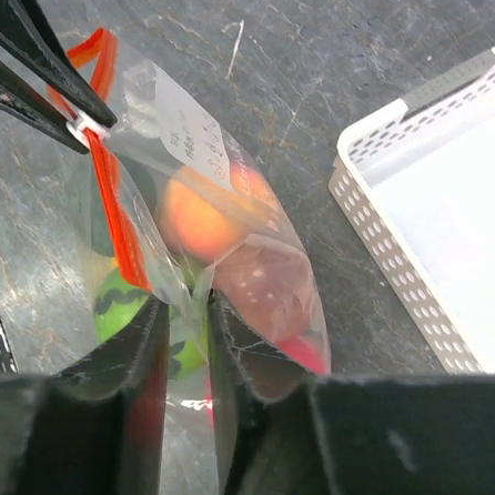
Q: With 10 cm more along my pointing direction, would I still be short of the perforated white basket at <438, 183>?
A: Yep
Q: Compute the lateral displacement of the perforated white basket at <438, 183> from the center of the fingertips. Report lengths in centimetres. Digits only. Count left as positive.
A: -22.5
